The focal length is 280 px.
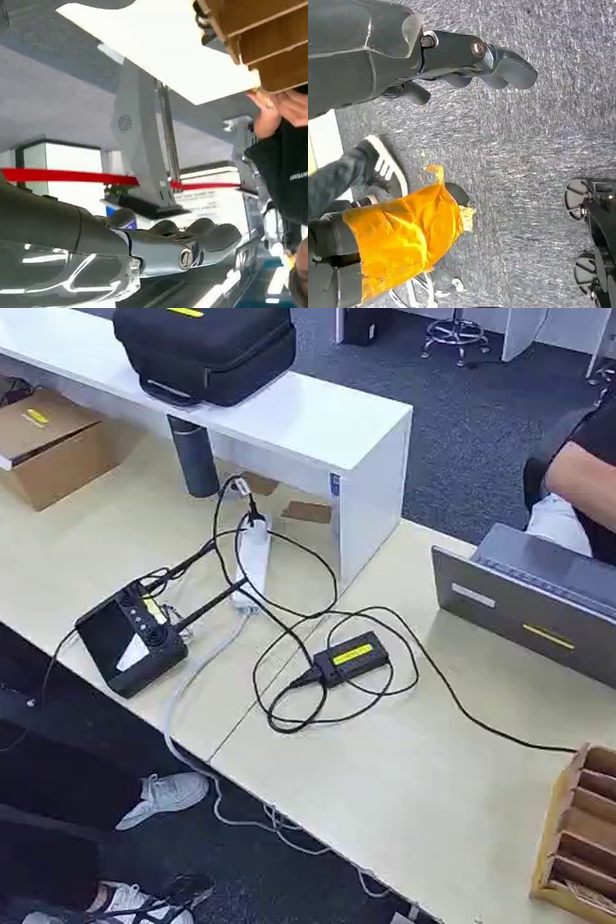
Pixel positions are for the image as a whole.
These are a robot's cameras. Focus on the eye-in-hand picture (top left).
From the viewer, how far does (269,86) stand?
24.3 centimetres

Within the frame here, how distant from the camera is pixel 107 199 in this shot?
53.23 inches

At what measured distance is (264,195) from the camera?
1.952 metres

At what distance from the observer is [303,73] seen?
0.222m

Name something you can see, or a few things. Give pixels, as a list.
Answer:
- rack (304,38)
